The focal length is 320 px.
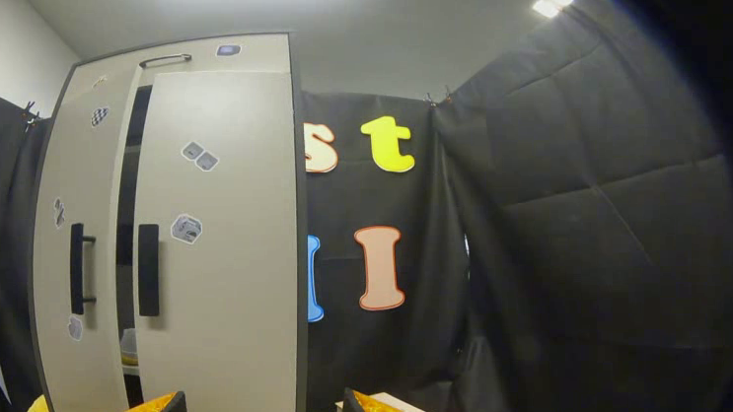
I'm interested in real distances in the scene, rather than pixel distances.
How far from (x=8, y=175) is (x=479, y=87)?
5.483 feet

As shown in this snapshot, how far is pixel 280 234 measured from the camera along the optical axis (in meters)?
0.411

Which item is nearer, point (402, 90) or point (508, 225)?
point (508, 225)

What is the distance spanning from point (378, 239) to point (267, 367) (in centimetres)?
70.9

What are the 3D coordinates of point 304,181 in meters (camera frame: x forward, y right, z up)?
(0.448, -0.087, 0.040)

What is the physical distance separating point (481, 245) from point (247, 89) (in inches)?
32.99

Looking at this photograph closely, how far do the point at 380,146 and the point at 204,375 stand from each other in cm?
101.5

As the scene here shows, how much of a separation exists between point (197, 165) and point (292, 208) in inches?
5.84

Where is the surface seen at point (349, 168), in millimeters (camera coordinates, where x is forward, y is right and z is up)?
(1085, -52, 148)

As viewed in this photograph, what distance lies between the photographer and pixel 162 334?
30.0 cm

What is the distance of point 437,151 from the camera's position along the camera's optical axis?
1.220 metres

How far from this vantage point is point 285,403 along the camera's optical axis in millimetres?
350

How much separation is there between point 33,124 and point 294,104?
112.4 centimetres

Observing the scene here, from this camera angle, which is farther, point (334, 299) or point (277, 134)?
point (334, 299)

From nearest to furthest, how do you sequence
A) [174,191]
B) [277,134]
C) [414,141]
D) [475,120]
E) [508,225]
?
[174,191] < [277,134] < [508,225] < [475,120] < [414,141]

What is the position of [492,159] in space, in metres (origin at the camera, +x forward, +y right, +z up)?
(0.934, 0.406, 0.180)

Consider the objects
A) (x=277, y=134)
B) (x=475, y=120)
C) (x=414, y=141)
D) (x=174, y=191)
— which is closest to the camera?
(x=174, y=191)

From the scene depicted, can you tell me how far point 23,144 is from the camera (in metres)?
0.615

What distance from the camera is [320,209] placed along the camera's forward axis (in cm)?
99.8

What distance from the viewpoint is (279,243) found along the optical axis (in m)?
0.406

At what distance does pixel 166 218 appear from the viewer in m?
0.342

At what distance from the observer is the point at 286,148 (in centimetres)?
45.0

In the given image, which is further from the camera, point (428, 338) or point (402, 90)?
point (402, 90)
